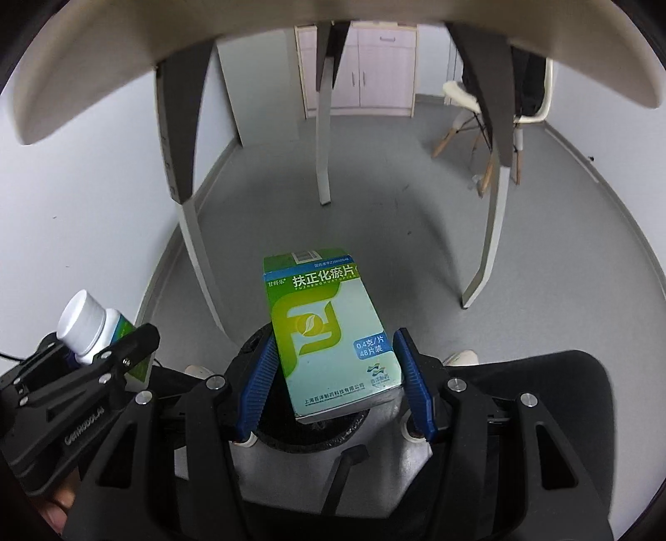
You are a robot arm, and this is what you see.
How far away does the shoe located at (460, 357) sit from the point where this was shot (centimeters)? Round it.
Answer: ~59 centimeters
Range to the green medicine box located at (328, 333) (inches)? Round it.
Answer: ~4 inches
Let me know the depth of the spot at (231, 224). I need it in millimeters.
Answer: ~1024 millimeters
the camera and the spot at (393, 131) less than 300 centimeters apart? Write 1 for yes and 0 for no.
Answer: 1
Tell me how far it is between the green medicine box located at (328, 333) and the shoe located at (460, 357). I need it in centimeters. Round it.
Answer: ~61 centimeters
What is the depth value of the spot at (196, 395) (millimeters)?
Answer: ~65 millimeters
